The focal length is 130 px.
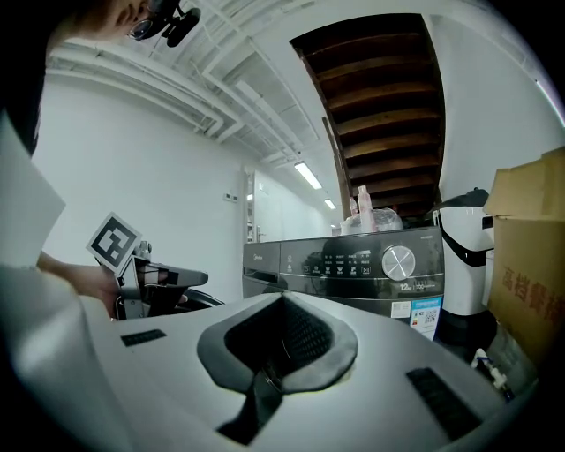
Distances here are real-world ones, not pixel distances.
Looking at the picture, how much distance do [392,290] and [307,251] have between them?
20.1 cm

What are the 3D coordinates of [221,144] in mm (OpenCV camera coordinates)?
(-834, -1113, 1528)

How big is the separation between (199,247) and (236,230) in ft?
1.729

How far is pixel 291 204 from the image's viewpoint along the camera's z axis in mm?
2997

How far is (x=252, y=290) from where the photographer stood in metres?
0.431

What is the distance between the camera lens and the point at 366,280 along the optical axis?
23.1cm

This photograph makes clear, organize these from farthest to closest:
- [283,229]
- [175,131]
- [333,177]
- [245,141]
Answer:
1. [333,177]
2. [283,229]
3. [245,141]
4. [175,131]

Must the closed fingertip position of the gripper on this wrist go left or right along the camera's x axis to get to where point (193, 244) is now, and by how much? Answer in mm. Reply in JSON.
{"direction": "left", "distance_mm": 882}

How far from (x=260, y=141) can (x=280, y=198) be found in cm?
107.2

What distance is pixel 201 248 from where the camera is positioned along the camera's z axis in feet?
4.082

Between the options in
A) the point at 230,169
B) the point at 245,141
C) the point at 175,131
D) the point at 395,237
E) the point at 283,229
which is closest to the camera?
the point at 395,237

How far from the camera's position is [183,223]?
3.632ft

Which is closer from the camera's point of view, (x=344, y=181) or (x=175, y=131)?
(x=175, y=131)

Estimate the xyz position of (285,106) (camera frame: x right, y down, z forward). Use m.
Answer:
(0.028, -1.520, 1.339)

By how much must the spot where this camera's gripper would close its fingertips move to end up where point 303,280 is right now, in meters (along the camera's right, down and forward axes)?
(0.056, 0.078, 0.207)

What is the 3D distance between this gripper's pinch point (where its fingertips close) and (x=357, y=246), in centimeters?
21.7

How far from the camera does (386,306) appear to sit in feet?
0.653

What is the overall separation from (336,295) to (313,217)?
4.042 m

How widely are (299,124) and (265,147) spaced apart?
2.236ft

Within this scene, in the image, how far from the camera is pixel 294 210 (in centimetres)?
306.2

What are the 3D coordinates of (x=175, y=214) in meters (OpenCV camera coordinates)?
(-1.008, -0.115, 1.045)

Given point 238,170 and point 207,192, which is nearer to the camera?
point 207,192

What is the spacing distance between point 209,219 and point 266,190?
1.070 meters

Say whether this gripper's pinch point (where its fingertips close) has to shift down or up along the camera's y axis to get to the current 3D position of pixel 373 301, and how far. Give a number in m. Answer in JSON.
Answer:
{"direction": "down", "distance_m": 0.094}

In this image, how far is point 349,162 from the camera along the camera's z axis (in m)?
1.376

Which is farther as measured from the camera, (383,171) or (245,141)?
(245,141)

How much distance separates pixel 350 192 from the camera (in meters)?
1.592
